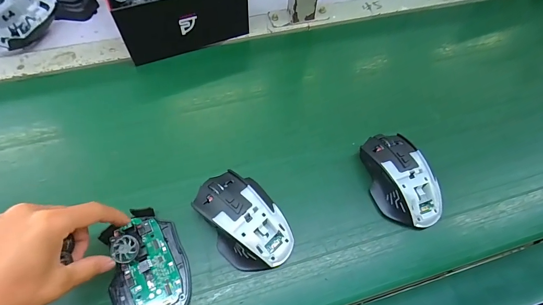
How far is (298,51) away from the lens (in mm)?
579

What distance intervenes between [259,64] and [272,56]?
2.8 centimetres

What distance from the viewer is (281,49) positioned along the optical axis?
0.564 m

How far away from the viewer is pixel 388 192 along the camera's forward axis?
34.9cm

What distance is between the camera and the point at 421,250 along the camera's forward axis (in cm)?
34.2

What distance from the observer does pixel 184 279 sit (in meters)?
0.312

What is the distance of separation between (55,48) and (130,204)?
0.281 metres

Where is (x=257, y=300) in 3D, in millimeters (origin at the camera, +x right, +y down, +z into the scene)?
(-14, 145, 306)

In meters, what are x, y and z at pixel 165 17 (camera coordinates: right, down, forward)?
(-0.145, -0.184, 0.427)

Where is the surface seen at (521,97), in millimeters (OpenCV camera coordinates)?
(397, -88, 497)

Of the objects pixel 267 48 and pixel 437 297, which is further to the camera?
pixel 267 48

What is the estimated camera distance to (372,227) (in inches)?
13.63

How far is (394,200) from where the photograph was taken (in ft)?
1.125

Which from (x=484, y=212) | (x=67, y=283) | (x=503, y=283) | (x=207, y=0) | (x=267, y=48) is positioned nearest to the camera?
(x=67, y=283)

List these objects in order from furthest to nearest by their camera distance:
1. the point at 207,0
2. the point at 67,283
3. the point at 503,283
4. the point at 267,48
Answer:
1. the point at 267,48
2. the point at 207,0
3. the point at 503,283
4. the point at 67,283

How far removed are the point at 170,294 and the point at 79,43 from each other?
0.413 metres

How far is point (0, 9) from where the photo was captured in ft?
1.527

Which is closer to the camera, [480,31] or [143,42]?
[143,42]

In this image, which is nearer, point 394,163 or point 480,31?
point 394,163

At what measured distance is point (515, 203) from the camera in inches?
14.21

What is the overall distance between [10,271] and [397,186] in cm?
33.8

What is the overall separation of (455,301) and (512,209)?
0.445 feet

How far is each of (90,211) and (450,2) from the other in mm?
642
